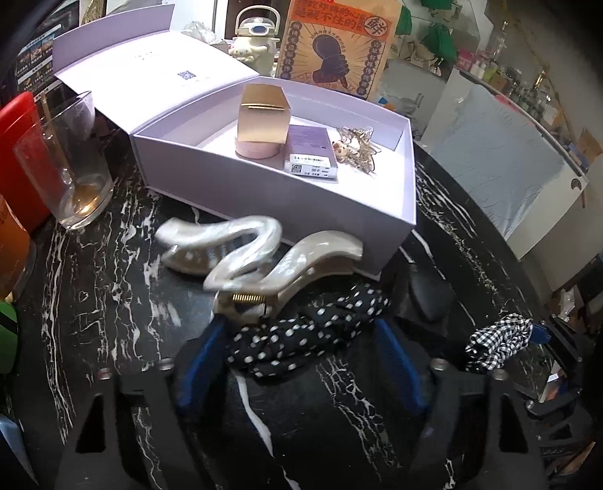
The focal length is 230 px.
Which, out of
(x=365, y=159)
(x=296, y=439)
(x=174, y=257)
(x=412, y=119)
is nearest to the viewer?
(x=296, y=439)

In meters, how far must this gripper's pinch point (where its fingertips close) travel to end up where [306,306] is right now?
0.013

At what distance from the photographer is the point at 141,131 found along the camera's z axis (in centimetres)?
13.9

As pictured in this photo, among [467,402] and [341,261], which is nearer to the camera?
[467,402]

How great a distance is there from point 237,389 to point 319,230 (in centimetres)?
10.6

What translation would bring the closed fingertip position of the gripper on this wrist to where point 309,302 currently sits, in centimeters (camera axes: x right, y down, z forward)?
(0.6, -0.5, 1.4)

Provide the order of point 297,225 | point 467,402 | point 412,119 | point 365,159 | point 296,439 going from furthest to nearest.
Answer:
point 412,119, point 365,159, point 297,225, point 296,439, point 467,402

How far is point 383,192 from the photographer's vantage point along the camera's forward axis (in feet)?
0.712

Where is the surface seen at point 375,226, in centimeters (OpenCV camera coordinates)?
(4.2, -1.6, 12.5)

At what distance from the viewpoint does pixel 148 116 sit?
14.5 cm

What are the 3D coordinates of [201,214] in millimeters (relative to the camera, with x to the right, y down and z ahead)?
(-78, -32, 170)

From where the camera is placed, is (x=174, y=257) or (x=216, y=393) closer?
(x=216, y=393)

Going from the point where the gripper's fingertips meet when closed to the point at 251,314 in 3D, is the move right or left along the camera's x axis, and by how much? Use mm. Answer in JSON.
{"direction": "left", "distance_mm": 25}

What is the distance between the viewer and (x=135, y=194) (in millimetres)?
173

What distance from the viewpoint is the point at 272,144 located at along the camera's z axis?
0.203m

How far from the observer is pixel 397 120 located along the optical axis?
24.5 cm

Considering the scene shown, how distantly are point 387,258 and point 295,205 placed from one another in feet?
0.218

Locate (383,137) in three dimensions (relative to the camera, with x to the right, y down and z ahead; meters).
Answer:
(0.113, -0.160, 0.271)

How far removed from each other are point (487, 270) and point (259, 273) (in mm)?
235

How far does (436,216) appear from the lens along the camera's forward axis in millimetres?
220

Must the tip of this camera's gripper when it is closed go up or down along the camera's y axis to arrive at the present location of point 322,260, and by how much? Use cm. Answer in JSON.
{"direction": "up", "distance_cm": 3.2}

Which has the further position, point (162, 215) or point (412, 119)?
point (412, 119)

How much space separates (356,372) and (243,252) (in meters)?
0.095

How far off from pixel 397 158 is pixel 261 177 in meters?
0.208

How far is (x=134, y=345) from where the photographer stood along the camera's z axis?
107 millimetres

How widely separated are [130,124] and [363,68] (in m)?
0.301

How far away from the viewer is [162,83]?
0.526ft
